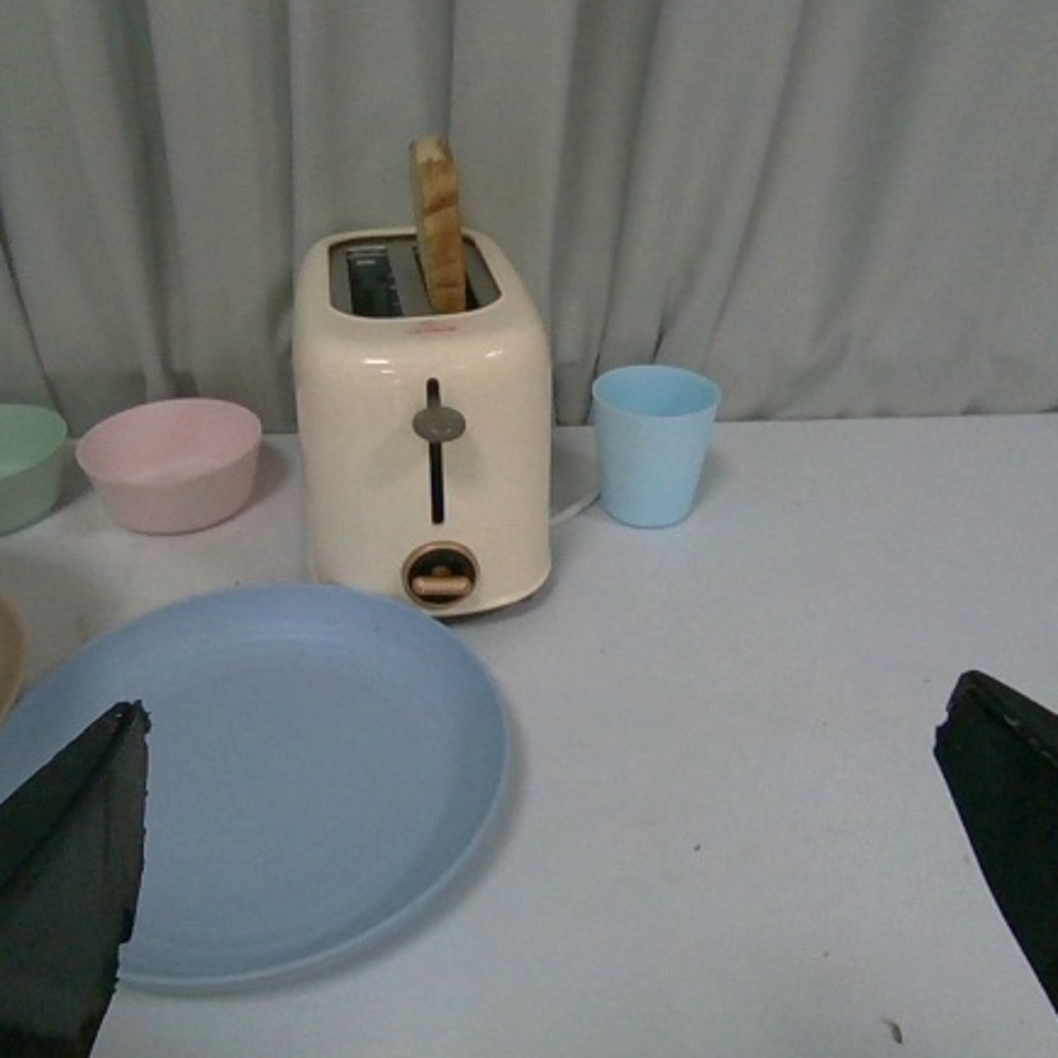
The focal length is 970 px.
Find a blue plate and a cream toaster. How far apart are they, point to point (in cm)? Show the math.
Blue plate: pixel (330, 739), depth ≈ 45.3 cm
Cream toaster: pixel (427, 415), depth ≈ 45.0 cm
Offset in the image plane ≈ 15.8 cm
Depth offset = 45.3 - 45.0 = 0.3 cm
Distance = sqrt(offset in the image plane^2 + depth offset^2) = sqrt(15.8^2 + 0.3^2) = 15.8 cm
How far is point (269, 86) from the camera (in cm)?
58.3
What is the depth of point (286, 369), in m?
0.695
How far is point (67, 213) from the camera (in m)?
0.625
